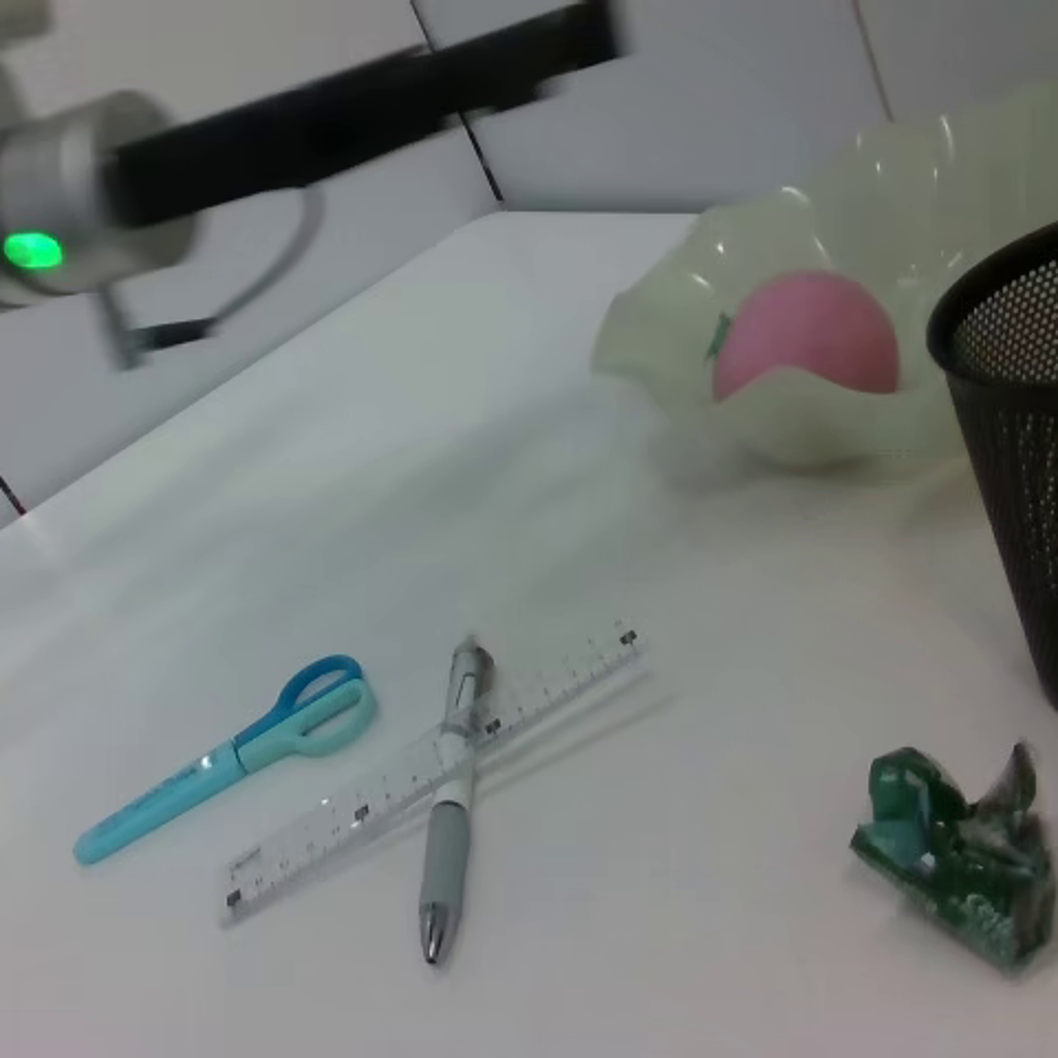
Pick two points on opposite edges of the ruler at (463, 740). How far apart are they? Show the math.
True size ≈ 15.6 cm
Opposite edges: (222, 900), (630, 630)
Size in the image = √((630 − 222)² + (900 − 630)²) = 489 px
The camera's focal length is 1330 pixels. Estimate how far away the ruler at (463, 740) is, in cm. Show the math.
Distance = focal length × true size ÷ size in the image = 1330 × 15.6 ÷ 489 = 42.4 cm
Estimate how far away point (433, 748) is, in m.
0.427
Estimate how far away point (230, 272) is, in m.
0.900
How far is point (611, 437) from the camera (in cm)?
57.9
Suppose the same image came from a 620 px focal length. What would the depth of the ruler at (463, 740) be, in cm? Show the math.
Distance = focal length × true size ÷ size in the image = 620 × 15.6 ÷ 489 = 19.8 cm
